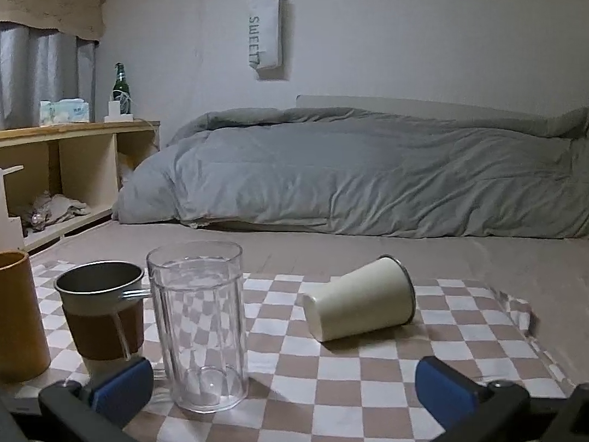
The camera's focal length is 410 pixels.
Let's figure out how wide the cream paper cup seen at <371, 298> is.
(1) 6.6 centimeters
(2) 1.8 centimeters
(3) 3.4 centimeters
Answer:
(1) 6.6 centimeters
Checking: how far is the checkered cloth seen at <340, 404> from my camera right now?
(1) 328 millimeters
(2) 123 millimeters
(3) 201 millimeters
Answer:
(1) 328 millimeters
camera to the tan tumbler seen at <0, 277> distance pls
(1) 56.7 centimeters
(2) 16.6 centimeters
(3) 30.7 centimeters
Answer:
(3) 30.7 centimeters
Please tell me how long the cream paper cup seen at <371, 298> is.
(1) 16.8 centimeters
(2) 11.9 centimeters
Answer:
(2) 11.9 centimeters
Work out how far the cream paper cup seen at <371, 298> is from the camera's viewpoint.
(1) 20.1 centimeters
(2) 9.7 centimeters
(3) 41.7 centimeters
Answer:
(3) 41.7 centimeters
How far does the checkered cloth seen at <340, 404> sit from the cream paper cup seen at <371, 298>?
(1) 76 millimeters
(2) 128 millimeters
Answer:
(2) 128 millimeters
